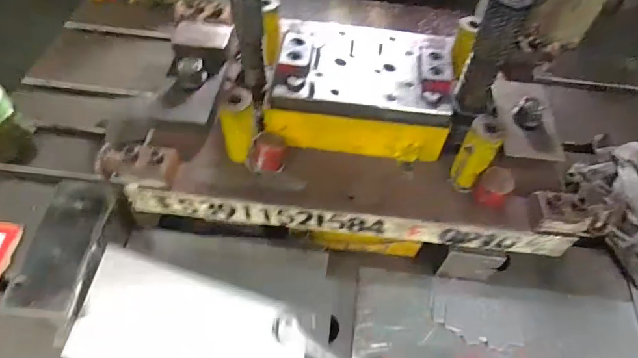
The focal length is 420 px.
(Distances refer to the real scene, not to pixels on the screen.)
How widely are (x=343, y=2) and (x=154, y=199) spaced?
108.3cm

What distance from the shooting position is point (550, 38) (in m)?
0.977

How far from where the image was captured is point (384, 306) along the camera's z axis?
595 mm

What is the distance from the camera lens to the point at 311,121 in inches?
22.09

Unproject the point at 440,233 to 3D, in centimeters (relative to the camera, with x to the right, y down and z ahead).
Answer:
(15.8, 7.1, 54.3)

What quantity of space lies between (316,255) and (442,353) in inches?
9.42

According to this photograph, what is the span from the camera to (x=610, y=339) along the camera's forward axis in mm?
582

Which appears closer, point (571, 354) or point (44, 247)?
point (44, 247)

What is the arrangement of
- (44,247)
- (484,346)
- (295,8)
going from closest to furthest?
(44,247)
(484,346)
(295,8)

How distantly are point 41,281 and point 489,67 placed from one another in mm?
574

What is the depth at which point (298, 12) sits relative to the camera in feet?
4.579

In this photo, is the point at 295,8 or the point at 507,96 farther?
the point at 295,8

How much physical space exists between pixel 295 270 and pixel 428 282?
0.211 meters

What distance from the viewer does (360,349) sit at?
1.841 ft

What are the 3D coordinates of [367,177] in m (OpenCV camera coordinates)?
(0.065, -0.001, 0.563)

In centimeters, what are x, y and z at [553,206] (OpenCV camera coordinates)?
(28.3, 3.3, 50.1)

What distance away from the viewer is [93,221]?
51.3 centimetres

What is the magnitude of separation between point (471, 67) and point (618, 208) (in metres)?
0.373

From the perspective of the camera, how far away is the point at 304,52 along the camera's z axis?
55.4cm

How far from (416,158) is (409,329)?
0.239 metres

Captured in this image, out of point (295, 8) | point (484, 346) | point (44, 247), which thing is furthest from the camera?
point (295, 8)

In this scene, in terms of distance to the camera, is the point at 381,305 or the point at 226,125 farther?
the point at 381,305

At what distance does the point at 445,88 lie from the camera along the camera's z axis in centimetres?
52.7
